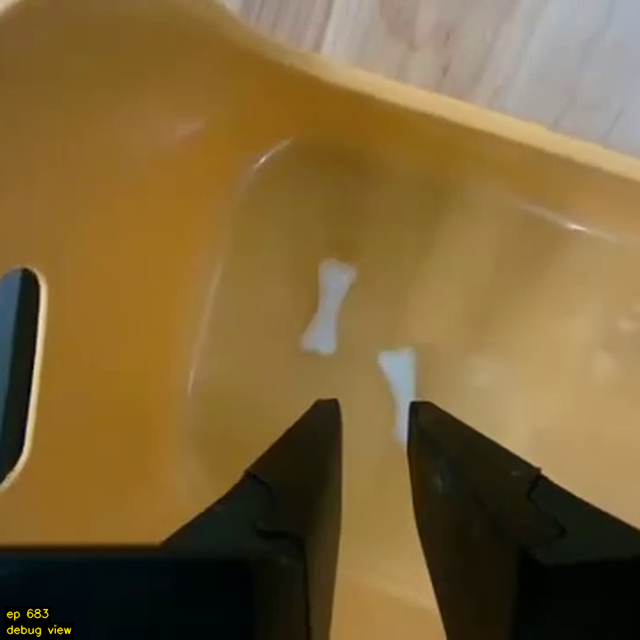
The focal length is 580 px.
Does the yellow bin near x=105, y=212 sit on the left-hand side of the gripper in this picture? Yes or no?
yes
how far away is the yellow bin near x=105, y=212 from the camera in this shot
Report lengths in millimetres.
Maybe 108 mm.
